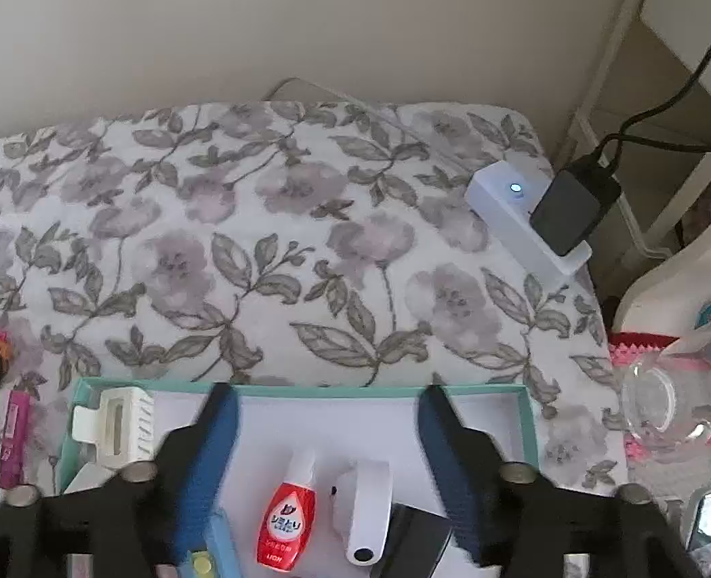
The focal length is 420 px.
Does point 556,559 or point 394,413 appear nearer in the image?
point 556,559

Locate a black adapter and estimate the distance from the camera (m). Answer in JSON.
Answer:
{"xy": [408, 550], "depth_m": 0.185}

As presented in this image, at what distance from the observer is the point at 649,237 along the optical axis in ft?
1.089

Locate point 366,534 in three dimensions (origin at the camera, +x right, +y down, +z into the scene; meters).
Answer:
(0.007, 0.124, 0.185)

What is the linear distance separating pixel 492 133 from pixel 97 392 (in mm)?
429

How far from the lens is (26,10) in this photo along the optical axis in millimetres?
279

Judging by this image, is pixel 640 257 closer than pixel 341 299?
No

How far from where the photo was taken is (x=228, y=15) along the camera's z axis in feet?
1.144

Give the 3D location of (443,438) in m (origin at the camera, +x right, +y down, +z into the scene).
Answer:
(0.021, 0.035, 0.092)

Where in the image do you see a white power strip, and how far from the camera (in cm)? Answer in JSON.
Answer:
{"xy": [520, 225], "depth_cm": 31.1}

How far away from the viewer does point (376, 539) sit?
0.185 meters

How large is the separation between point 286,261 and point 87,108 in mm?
355

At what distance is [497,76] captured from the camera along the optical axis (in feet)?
1.388

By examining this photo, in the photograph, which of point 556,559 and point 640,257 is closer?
point 556,559

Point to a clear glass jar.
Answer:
(676, 402)

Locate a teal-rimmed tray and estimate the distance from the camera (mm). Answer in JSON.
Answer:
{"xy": [527, 407], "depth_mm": 241}

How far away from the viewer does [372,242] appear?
1.071 feet

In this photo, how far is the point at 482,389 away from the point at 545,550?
0.203 metres

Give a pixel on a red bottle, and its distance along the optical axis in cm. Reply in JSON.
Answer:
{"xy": [287, 523], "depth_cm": 20.5}

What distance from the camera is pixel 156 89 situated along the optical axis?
40.4 cm

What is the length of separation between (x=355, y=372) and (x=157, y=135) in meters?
0.315

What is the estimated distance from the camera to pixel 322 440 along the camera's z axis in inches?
9.84
